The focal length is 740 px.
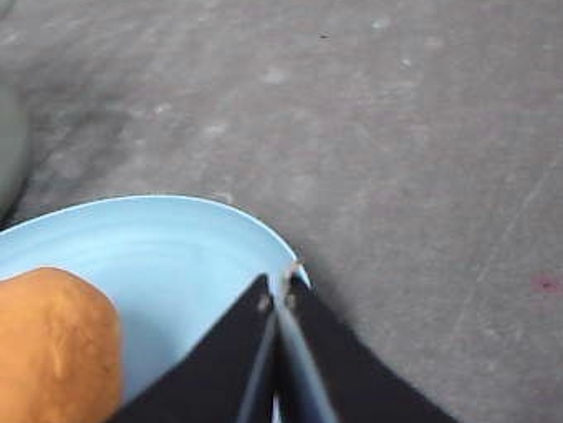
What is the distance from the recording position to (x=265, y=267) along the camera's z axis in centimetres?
31.0

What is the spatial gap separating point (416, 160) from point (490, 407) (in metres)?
0.146

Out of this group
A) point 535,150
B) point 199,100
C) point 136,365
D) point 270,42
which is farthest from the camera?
point 270,42

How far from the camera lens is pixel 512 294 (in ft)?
0.946

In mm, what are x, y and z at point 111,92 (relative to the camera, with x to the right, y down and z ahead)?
(-118, -83, 511)

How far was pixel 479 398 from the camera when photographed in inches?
10.09

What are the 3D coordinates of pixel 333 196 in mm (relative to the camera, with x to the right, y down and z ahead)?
(25, -7, 361)

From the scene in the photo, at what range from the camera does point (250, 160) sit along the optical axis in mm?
403

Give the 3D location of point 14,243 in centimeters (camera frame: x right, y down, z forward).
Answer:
(-12.4, 1.4, 35.0)

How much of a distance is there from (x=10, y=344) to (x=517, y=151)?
24.0cm

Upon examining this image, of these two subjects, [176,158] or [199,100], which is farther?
[199,100]

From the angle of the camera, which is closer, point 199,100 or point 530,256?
point 530,256

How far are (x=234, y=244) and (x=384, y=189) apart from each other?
80 millimetres

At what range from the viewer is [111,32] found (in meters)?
0.603

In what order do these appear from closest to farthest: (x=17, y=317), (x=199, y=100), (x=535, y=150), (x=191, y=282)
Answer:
(x=17, y=317) → (x=191, y=282) → (x=535, y=150) → (x=199, y=100)

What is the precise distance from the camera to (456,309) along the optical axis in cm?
28.9

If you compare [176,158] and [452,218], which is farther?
[176,158]

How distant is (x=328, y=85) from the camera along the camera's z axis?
44.9 centimetres

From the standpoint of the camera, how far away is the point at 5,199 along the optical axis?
38.1cm

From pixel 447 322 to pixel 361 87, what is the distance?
19.2 centimetres

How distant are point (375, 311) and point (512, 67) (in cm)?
19.3

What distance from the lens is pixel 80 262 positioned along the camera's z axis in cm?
35.0

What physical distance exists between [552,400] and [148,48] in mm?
405
